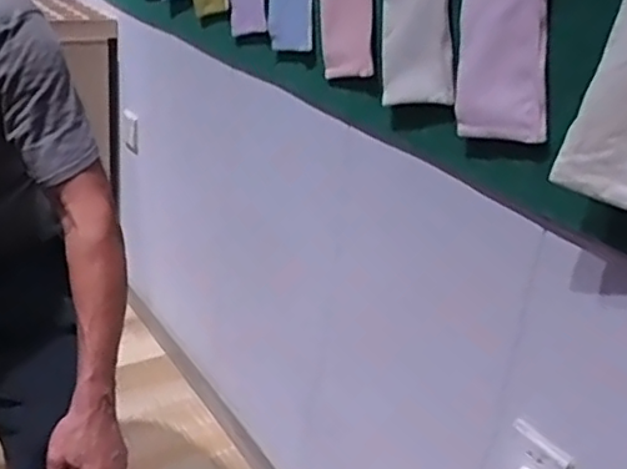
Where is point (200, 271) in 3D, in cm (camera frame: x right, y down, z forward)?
(-25.5, 8.3, 164.7)

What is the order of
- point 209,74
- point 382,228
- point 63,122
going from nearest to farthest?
point 63,122
point 382,228
point 209,74

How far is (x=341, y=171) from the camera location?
3.825ft

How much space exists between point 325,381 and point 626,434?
56.7 centimetres

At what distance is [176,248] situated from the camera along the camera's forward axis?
67.10 inches

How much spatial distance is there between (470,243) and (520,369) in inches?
7.13

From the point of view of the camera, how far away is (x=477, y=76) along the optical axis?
85.0cm

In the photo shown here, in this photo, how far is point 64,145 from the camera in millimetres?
914

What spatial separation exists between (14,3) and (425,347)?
75.5 cm

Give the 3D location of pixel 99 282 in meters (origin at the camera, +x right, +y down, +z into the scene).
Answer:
(-0.264, 0.059, 0.896)

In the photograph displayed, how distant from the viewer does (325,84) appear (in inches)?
43.91

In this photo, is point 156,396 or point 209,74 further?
point 156,396

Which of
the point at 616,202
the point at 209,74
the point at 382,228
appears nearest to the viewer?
the point at 616,202

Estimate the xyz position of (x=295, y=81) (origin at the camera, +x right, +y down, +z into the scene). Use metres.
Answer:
(-0.030, -0.246, 1.181)

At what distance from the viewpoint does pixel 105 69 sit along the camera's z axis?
1.810 m

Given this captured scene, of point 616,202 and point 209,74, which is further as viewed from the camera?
point 209,74

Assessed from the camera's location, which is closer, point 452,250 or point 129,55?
point 452,250

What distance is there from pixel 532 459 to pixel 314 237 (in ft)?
1.814

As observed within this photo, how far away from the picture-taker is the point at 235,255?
60.01 inches

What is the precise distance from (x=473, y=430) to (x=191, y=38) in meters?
0.903

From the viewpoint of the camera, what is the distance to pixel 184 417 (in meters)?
1.668

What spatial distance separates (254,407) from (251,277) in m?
0.267

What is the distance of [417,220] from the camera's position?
1.076 meters
